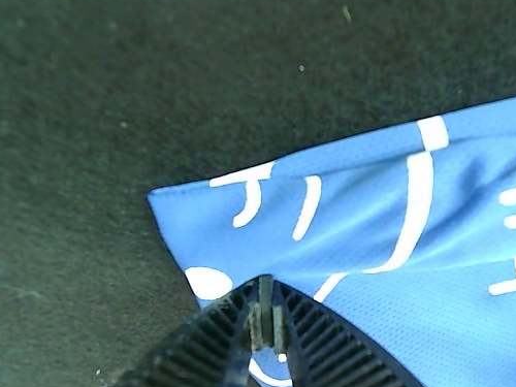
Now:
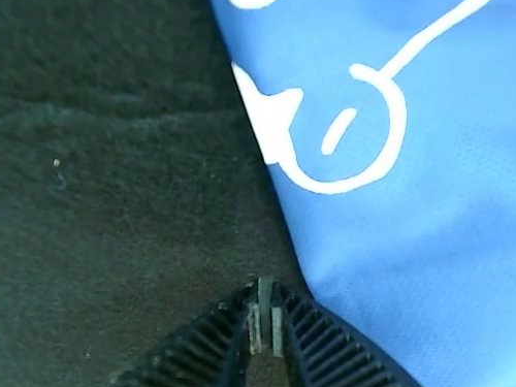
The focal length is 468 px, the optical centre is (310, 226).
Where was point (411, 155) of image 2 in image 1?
hidden
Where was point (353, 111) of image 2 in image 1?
hidden
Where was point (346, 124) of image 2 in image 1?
hidden
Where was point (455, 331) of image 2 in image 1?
out of view
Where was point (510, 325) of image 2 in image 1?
out of view
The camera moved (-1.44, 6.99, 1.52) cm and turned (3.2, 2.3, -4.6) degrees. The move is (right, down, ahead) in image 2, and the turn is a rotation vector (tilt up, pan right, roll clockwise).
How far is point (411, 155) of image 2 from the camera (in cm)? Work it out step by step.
Same point in image 1: hidden, so can't triangulate
Depth by eye ≈ 11.4 cm
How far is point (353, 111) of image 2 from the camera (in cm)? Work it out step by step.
Same point in image 1: hidden, so can't triangulate
Depth by eye ≈ 10.8 cm
